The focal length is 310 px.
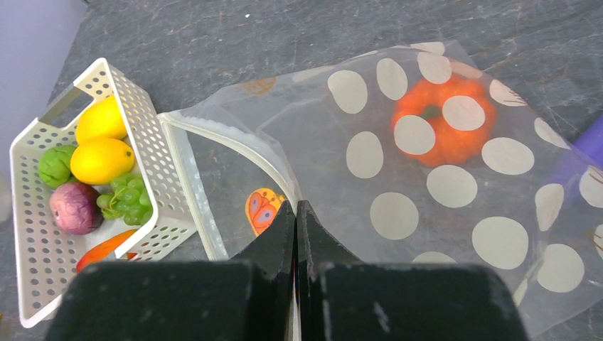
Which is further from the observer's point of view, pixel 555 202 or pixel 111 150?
pixel 111 150

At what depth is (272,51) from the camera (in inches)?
16.53

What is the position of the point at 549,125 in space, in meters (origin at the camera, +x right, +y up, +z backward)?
(0.217, 0.040, -0.265)

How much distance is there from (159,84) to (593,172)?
1.782ft

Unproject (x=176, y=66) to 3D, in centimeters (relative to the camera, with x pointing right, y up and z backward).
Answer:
(-19.9, 17.0, -49.3)

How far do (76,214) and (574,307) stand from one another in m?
0.530

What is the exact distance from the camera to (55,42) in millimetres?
696

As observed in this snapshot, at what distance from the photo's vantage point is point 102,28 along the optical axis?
628mm

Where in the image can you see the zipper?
[238, 143]

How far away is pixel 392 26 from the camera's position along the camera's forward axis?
0.357 metres

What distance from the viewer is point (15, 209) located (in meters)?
0.402

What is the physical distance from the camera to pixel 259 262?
0.253 feet

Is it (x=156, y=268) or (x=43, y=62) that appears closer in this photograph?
(x=156, y=268)

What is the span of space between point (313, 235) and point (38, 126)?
538mm

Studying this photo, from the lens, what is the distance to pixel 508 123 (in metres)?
0.276

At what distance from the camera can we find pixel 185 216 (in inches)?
13.75

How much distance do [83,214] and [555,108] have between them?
542 millimetres

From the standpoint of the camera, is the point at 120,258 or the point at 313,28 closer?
the point at 120,258
